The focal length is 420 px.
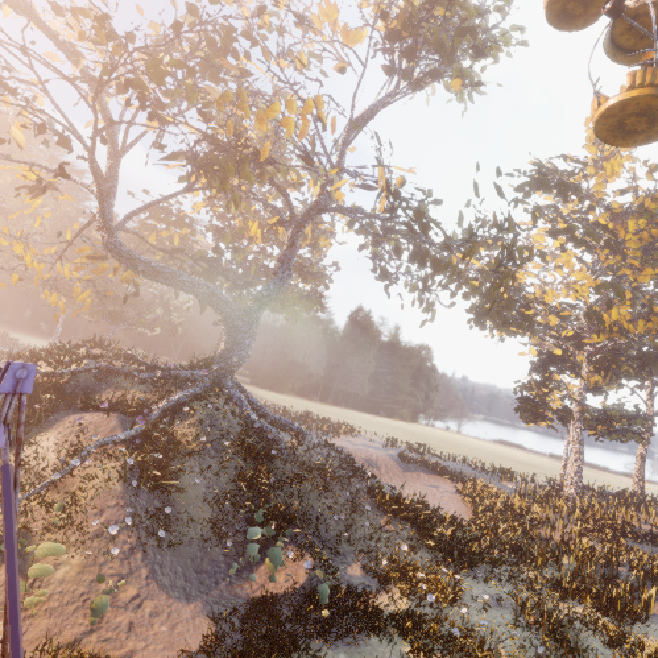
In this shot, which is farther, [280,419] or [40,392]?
[280,419]

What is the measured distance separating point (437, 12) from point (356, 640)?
108 feet

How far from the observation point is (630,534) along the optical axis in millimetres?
24010

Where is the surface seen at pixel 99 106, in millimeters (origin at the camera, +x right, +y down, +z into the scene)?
(-12261, -12042, 24043)

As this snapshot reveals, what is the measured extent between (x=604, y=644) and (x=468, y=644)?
5062 mm

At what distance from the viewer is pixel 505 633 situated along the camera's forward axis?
40.5ft

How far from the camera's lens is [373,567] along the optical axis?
51.5 feet

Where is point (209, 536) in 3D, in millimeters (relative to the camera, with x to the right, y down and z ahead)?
(-4050, 7151, 14978)

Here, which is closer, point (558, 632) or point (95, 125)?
point (558, 632)

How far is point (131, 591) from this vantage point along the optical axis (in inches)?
481

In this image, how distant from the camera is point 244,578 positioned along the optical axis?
14.4 m

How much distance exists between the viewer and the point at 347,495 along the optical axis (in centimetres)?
1823

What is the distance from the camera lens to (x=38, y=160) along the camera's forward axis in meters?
77.1

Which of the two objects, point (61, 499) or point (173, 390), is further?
point (173, 390)

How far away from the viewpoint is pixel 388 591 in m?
14.2

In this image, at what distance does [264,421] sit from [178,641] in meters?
11.1

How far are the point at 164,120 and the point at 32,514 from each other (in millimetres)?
17086

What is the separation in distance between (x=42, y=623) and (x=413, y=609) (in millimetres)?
9765

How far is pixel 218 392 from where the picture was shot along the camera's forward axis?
22492mm

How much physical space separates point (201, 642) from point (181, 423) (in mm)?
8993

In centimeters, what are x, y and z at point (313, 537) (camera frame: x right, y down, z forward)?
(-52, 789, 1606)

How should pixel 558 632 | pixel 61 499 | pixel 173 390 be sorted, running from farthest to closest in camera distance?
pixel 173 390 > pixel 61 499 > pixel 558 632

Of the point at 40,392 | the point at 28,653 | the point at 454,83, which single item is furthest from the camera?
the point at 454,83
